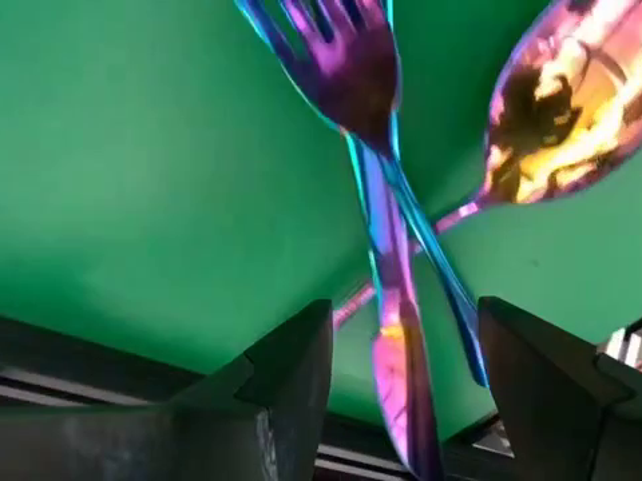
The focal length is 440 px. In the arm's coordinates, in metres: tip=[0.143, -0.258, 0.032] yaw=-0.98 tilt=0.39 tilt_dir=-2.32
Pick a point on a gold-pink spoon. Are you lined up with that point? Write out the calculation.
Gold-pink spoon: at (597, 92)
Spot straight below the gripper: (387, 232)
Error right in the image ≈ 0.054 m
Error up in the image ≈ 0.042 m
Image right, in the arm's axes = (cos(yaw), sin(yaw)) = (cos(-0.98), sin(-0.98)) = (0.557, -0.830)
Image up, in the arm's axes = (-sin(yaw), cos(yaw)) = (0.830, 0.557)
Move = error right × image right + error up × image up = 0.054 × (0.557, -0.830) + 0.042 × (0.830, 0.557) = (0.065, -0.021) m
New position = tip + move = (0.143, -0.258) + (0.065, -0.021) = (0.208, -0.279) m
Distance to move = √(0.065² + (-0.021)²) = 0.068 m
Lined up (within 0.02 m)? 0.068 ≥ 0.02, so no
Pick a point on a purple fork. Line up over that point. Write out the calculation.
Purple fork: at (360, 74)
Spot straight below the gripper: (387, 232)
Error right in the image ≈ -0.007 m
Error up in the image ≈ 0.048 m
Image right, in the arm's axes = (cos(yaw), sin(yaw)) = (cos(-0.98), sin(-0.98)) = (0.557, -0.830)
Image up, in the arm's axes = (-sin(yaw), cos(yaw)) = (0.830, 0.557)
Move = error right × image right + error up × image up = -0.007 × (0.557, -0.830) + 0.048 × (0.830, 0.557) = (0.036, 0.033) m
New position = tip + move = (0.143, -0.258) + (0.036, 0.033) = (0.179, -0.225) m
Distance to move = √(0.036² + 0.033²) = 0.049 m
Lined up already (within 0.02 m)? 0.049 ≥ 0.02, so no
